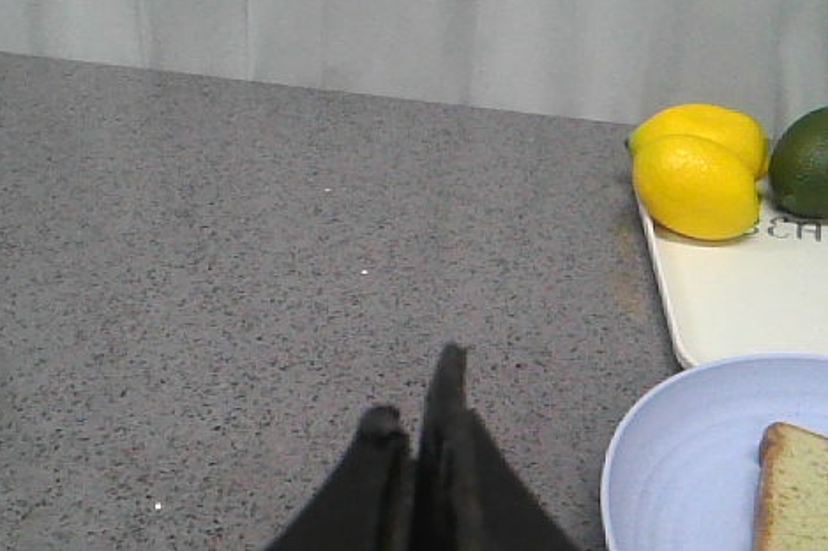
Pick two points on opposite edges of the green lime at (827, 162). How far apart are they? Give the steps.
Real span ~ 7.2 cm
Endpoints: (827, 106), (827, 218)
Span in the image = 218 - 106 = 112 px
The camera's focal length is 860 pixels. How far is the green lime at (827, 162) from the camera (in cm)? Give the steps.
Depth = focal length * real span / span in the image = 860 * 7.2 / 112 = 55.3 cm
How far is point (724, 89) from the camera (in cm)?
70.2
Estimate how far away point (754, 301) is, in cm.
48.8
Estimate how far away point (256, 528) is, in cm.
32.6
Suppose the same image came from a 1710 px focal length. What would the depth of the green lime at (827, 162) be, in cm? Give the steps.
Depth = focal length * real span / span in the image = 1710 * 7.2 / 112 = 109.9 cm
